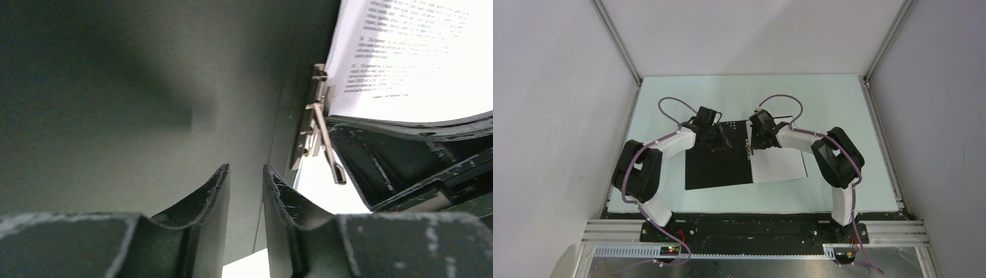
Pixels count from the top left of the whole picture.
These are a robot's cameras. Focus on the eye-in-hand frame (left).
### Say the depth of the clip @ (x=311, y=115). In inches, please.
8.3 inches

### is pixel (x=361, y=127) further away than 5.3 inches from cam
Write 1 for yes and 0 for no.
1

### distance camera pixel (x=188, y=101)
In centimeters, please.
15.3 centimeters

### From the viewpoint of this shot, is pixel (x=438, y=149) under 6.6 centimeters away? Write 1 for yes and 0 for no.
0

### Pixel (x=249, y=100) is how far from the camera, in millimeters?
175 millimeters

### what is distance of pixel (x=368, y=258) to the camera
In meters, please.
0.030 meters

